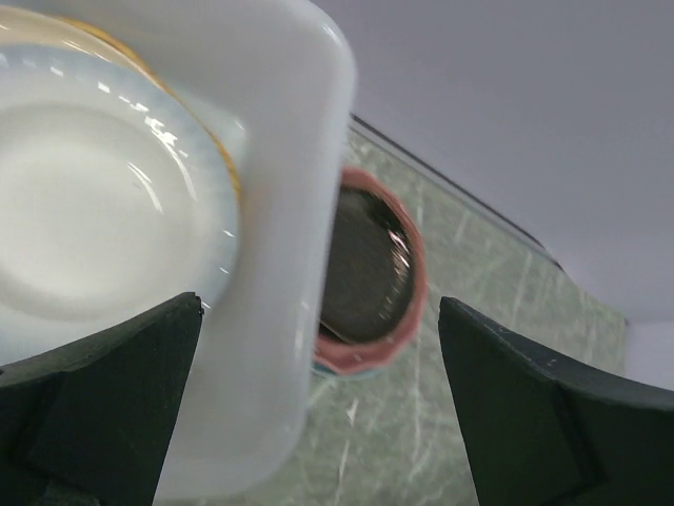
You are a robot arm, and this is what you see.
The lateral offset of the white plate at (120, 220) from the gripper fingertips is 13.1 cm to the left.
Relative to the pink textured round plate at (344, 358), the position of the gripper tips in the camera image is higher.
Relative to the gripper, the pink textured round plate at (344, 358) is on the right.
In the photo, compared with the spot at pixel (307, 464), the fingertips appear higher.
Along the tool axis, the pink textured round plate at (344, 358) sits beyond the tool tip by 8.7 cm.
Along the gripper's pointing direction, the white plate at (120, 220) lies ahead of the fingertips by 9.8 cm.
